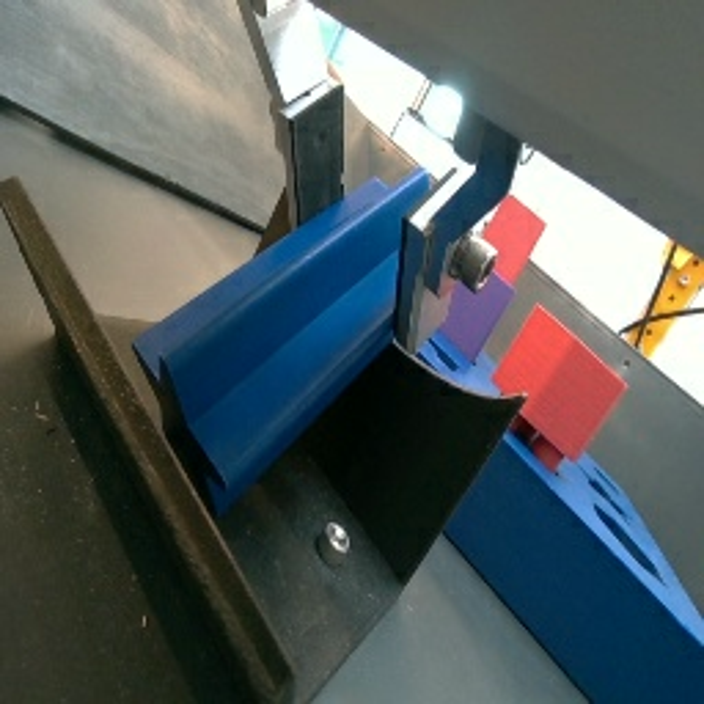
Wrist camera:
With the surface at (166, 457) as zero, what's the depth of the surface at (158, 218)?
Answer: That's about 19.4 centimetres.
is the surface at (397, 438) nearer to camera compared to the surface at (185, 196)
(yes/no)
Answer: yes
How far is the surface at (303, 248) from where the picture was taken?
Answer: Somewhere near 11.7 centimetres.
Camera-to-surface at (375, 210) range?
Answer: About 13.2 centimetres from the camera.
Compute the norm of the vector from the surface at (158, 218) to the surface at (185, 196).
Answer: Somewhere around 7.0 centimetres.
Please compute the straight-line distance between the surface at (303, 248) and the surface at (375, 210).
Answer: The distance is about 2.8 centimetres.
what is distance between the surface at (397, 438) and the surface at (149, 155)
Answer: It's about 25.2 centimetres.
What's the distance to the surface at (149, 155) from the camera position?
Answer: The depth is 30.6 centimetres.
